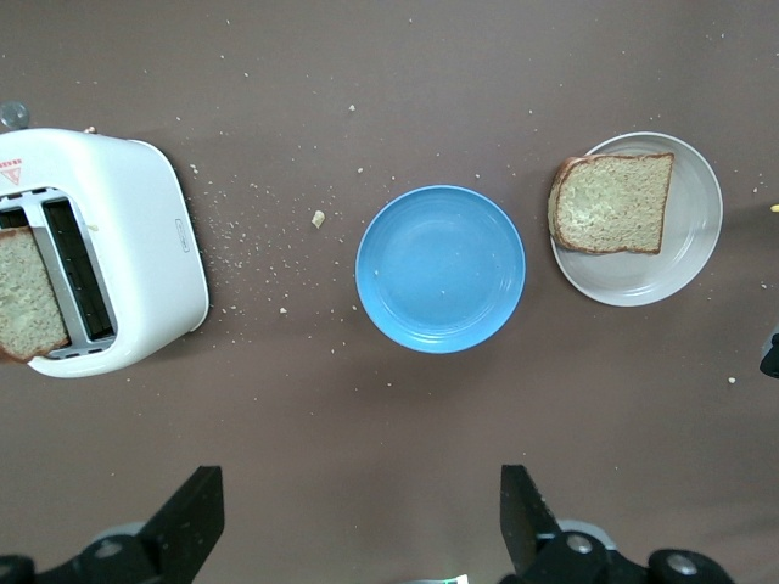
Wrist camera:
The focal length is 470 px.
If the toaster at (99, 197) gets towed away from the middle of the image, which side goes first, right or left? Left.
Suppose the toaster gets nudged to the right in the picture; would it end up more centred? Yes.
